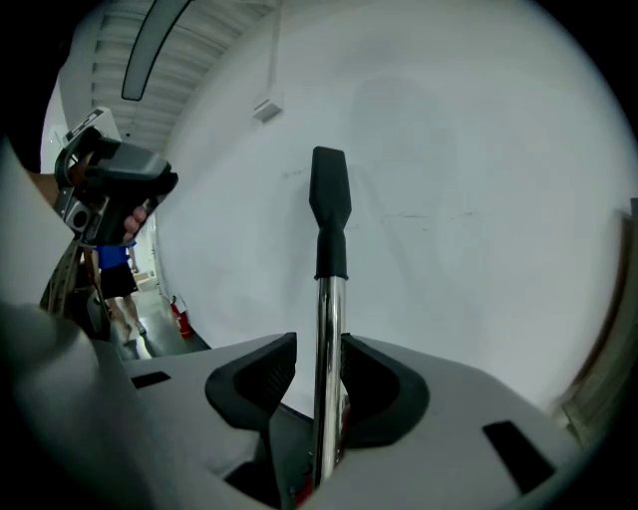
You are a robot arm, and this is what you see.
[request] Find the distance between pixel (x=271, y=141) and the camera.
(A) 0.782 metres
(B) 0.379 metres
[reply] B
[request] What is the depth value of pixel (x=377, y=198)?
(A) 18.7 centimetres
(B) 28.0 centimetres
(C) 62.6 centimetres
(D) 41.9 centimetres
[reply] B
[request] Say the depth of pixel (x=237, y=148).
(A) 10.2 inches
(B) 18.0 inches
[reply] B
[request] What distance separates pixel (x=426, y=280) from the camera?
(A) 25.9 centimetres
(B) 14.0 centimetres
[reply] A
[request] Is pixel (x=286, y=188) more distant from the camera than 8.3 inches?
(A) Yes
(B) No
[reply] A
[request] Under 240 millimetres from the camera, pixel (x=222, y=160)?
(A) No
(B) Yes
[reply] A
